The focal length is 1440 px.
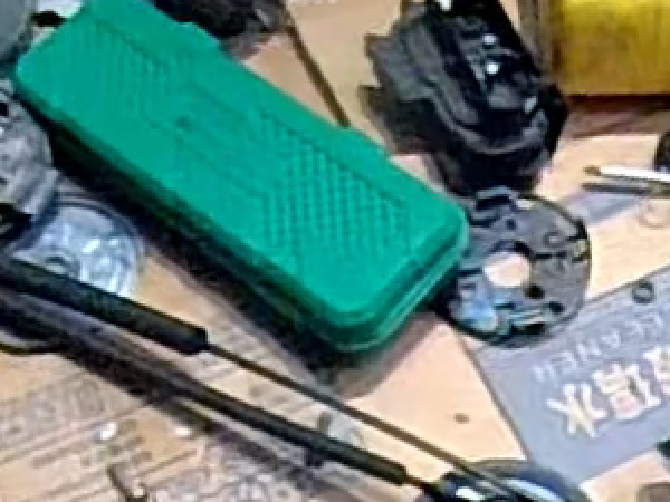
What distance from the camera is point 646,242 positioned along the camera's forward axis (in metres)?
0.822

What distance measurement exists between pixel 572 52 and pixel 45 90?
1.019ft

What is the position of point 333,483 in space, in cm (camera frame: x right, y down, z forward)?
(0.0, 12.2, 75.9)

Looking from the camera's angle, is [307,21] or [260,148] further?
[307,21]

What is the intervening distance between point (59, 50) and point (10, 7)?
0.286 feet

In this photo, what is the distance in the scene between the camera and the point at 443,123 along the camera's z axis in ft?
2.742

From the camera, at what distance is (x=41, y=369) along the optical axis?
2.649ft

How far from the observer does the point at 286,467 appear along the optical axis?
0.768 meters

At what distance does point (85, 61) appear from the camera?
875mm

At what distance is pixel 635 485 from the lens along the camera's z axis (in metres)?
0.740

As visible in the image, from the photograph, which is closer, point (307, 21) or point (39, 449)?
point (39, 449)

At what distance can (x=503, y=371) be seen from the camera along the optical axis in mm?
792

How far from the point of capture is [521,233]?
0.821 meters

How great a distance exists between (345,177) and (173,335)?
12.8cm

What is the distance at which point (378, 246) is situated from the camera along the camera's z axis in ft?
2.502

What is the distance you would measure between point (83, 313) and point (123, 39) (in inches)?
6.80

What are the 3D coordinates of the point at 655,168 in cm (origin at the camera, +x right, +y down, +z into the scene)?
(19.0, -4.9, 84.3)

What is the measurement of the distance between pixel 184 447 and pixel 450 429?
14.2 cm

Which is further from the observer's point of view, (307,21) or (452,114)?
(307,21)

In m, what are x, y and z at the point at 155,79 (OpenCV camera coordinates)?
(-0.105, -0.101, 0.857)

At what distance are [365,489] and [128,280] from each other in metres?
0.192
